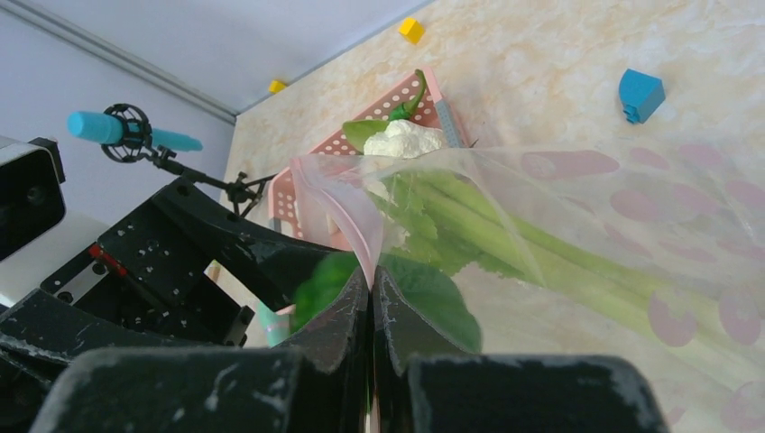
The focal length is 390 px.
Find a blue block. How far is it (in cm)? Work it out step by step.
Position in the image: (641, 89)
Edge pixels: (619, 92), (658, 105)
Span in pixels = sqrt((658 - 619)^2 + (105 - 92)^2) = 41 px
True span ≈ 3.7 cm
Depth = focal length * true span / span in pixels = 390 * 3.7 / 41 = 35.2 cm
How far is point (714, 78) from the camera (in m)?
0.33
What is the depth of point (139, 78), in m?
0.84
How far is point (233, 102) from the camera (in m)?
0.95
